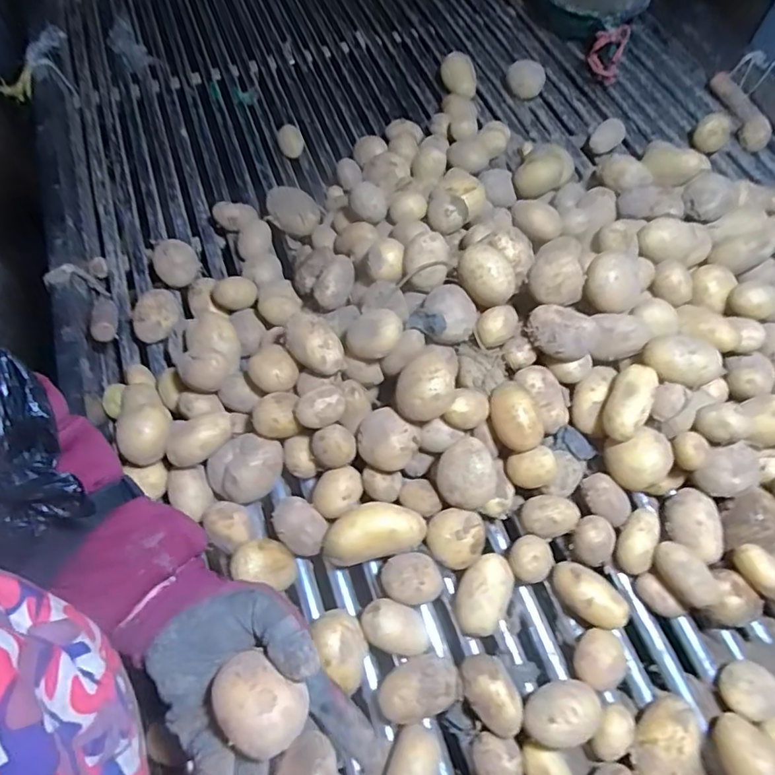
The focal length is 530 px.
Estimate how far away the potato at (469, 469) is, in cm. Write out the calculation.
Edges: (467, 436), (467, 510)
Actual size ≈ 6.7 cm
Size in pixels = 510 - 436 = 74 px
Distance from the camera = focal length · actual size / size in pixels = 530 · 6.7 / 74 = 48.0 cm
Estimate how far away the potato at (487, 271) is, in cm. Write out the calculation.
Edges: (485, 244), (485, 309)
Actual size ≈ 6.1 cm
Size in pixels = 309 - 244 = 65 px
Distance from the camera = focal length · actual size / size in pixels = 530 · 6.1 / 65 = 49.7 cm
